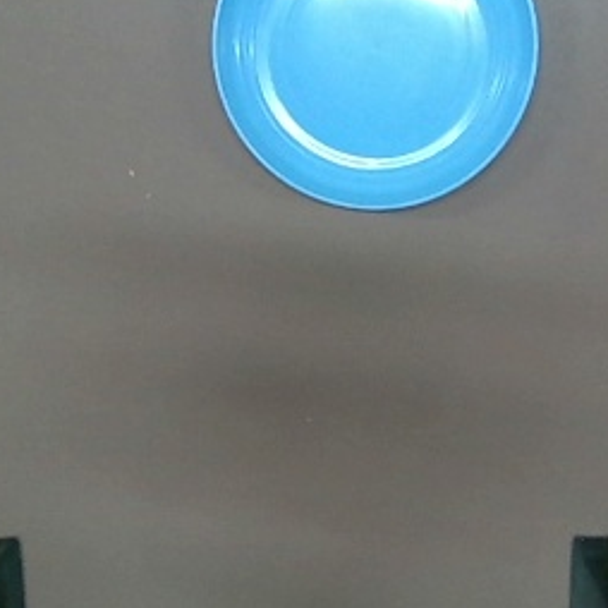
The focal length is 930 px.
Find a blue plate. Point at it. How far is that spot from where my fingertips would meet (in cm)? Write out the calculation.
Where the fingertips would meet: pixel (300, 557), depth ≈ 16.4 cm
Blue plate: pixel (377, 22), depth ≈ 57.1 cm
Ahead = object depth - fingertip depth = 57.1 - 16.4 = 40.7 cm
Right of the fingertips ≈ 2.1 cm
Down from the fingertips ≈ -17.5 cm
Straight-line distance = √(ahead² + right² + down²) = √(40.7² + 2.1² + (-17.5)²) = 44.4 cm
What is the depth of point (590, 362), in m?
0.609
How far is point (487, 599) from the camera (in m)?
0.638
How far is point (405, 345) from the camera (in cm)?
61.2
